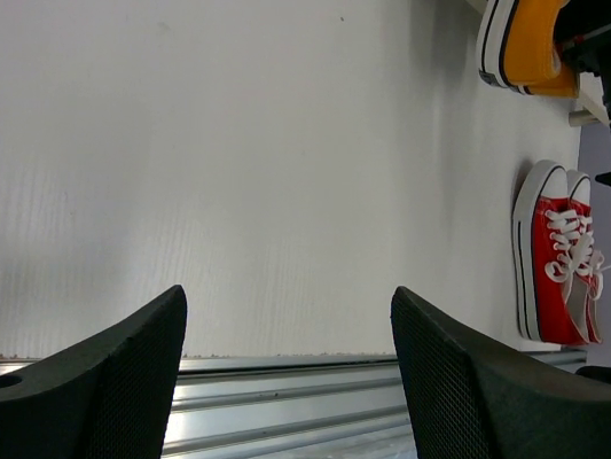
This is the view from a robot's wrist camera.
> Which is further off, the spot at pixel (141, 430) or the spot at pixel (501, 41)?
The spot at pixel (501, 41).
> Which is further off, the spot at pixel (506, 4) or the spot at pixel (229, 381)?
The spot at pixel (506, 4).
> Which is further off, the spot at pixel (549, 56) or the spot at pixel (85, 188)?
The spot at pixel (549, 56).
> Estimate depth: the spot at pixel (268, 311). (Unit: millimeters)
Approx. 354 mm.
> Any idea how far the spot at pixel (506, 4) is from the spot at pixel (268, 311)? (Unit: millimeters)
Approx. 324 mm.
